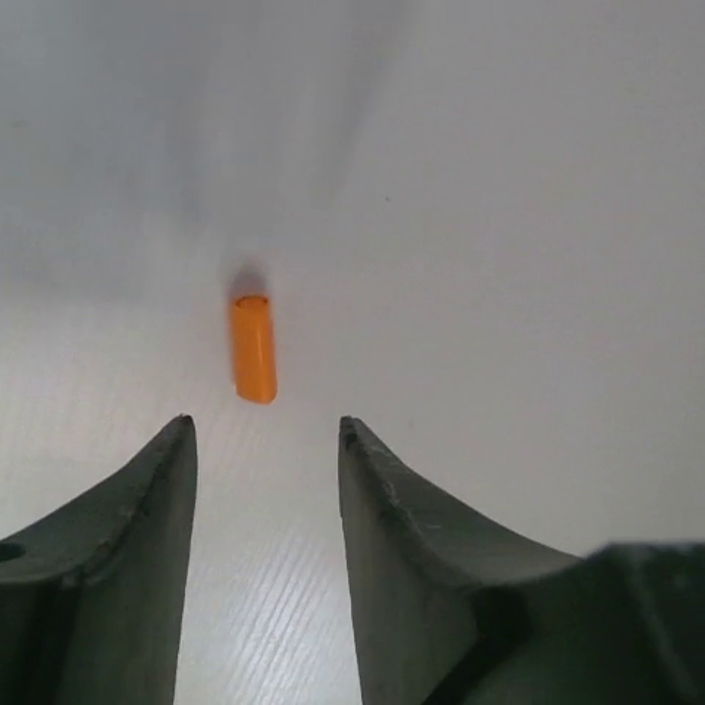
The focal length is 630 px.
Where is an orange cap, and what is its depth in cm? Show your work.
Pixel: (254, 373)
Edges: (248, 295), (257, 402)
Size in the image = √((257 − 248)² + (402 − 295)²) = 107 px
Physical size ≈ 3.4 cm
Depth = focal length × physical size / size in the image = 630 × 3.4 / 107 = 20.0 cm
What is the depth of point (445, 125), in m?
0.185
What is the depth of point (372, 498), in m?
0.097
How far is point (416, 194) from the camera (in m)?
0.191
